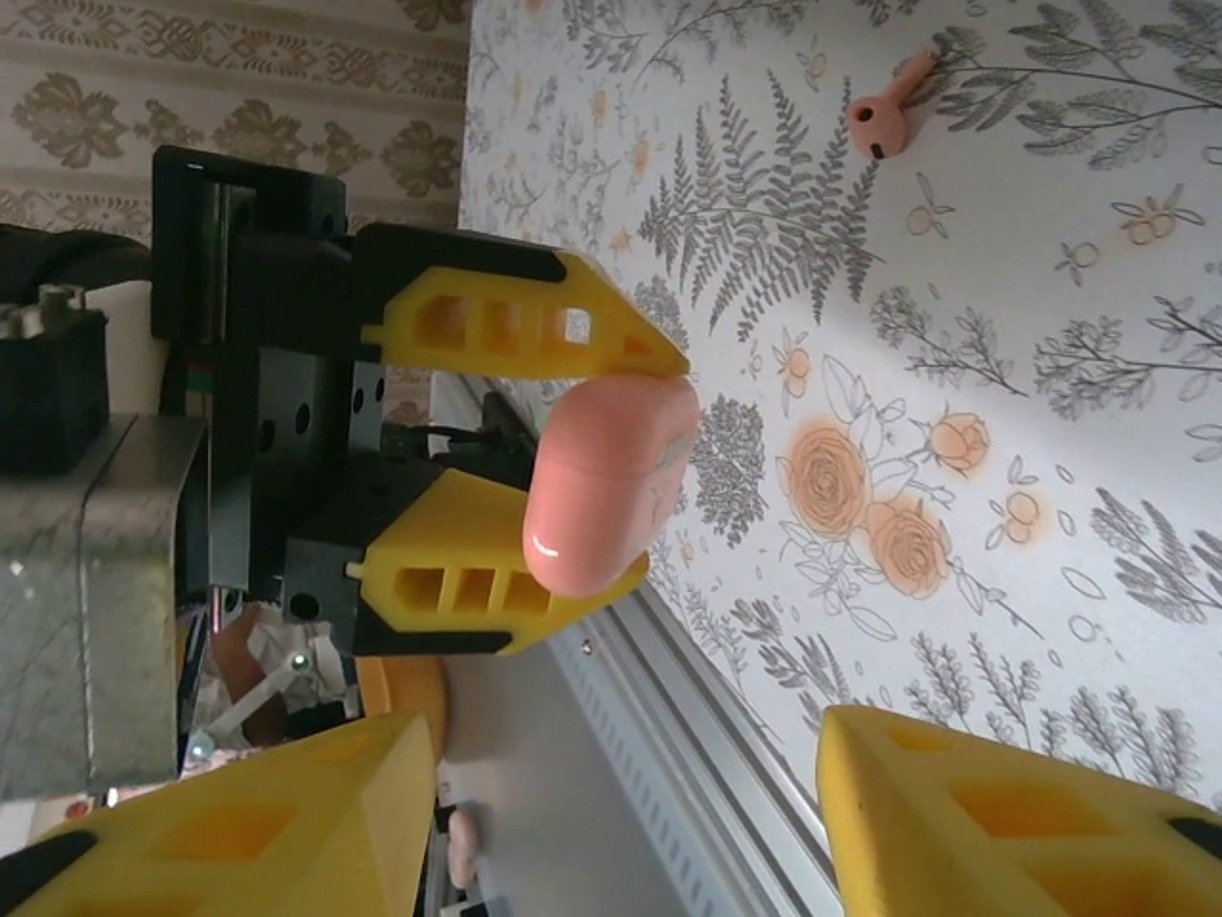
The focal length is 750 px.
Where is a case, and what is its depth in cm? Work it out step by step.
Location: (602, 488)
Opposite edges: (581, 596), (632, 377)
Size in pixels = √((632 - 581)² + (596 - 377)²) = 225 px
Actual size ≈ 4.3 cm
Depth = focal length × actual size / size in pixels = 750 × 4.3 / 225 = 14.3 cm
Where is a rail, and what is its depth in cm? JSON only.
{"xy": [688, 767], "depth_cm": 36.1}
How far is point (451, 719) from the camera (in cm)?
82.1
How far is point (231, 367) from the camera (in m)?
0.136
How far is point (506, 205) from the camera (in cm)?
54.3
